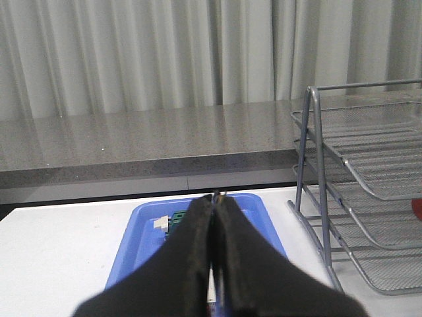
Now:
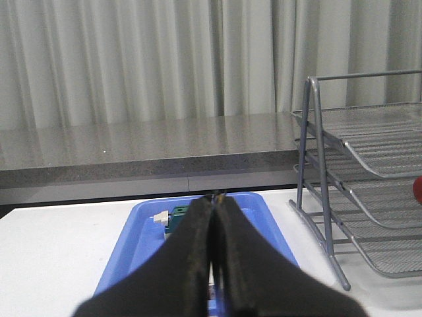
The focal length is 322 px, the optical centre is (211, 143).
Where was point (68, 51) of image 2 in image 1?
[63, 40]
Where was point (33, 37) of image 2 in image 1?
[26, 25]
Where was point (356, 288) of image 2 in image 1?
hidden
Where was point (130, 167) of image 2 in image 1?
[129, 167]
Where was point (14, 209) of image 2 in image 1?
[15, 209]
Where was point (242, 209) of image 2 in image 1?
[242, 210]
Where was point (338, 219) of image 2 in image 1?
[337, 233]
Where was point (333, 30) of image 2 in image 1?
[334, 17]
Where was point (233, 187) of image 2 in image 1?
[233, 185]
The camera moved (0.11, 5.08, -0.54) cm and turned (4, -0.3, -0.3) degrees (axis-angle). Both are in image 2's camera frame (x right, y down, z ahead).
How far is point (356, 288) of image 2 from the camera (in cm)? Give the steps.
Same point in image 1: hidden, so can't triangulate
Depth ≈ 42.4 cm
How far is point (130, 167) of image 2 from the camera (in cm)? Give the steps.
Same point in image 1: (129, 167)
Lens distortion: small
With the camera's turn undone = (129, 167) rotated by (-4, 0.3, 0.3) degrees = (130, 189)
Shift in y = 189 − 167 = 22 px
Pixels from centre = 189 − 143 = 46 px
Depth = (focal length × move down − pixels from centre × move ahead) / shift = (322 × 5.08 − 46 × (-0.54)) / 22 = (1635.76 − (-24.84)) / 22 = 1660.6 / 22 = 75.5 cm
